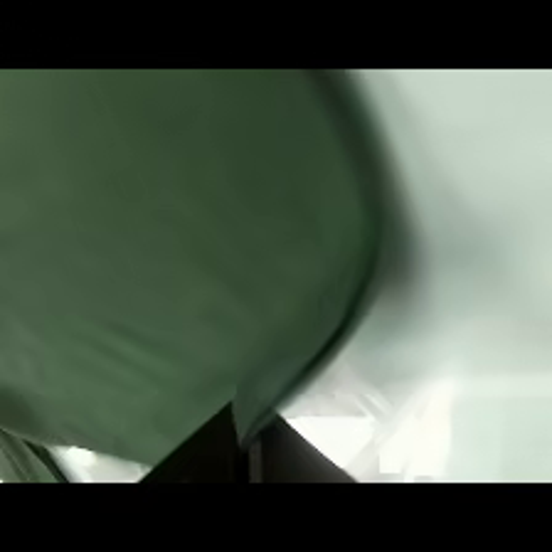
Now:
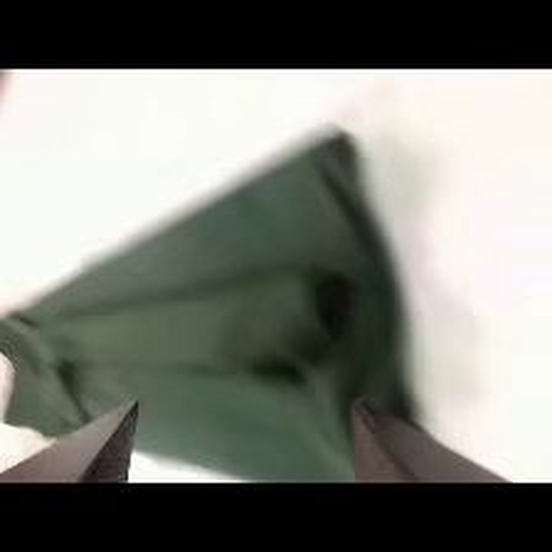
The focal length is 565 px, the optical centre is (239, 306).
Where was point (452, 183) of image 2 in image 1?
out of view
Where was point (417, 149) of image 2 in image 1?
out of view
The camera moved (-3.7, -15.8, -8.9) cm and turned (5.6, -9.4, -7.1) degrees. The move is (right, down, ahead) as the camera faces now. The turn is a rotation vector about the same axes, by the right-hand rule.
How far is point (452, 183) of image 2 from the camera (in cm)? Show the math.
Same point in image 1: out of view, so can't triangulate
Estimated depth ≈ 18.7 cm
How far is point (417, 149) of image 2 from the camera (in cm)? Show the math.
Same point in image 1: out of view, so can't triangulate
Estimated depth ≈ 19.3 cm
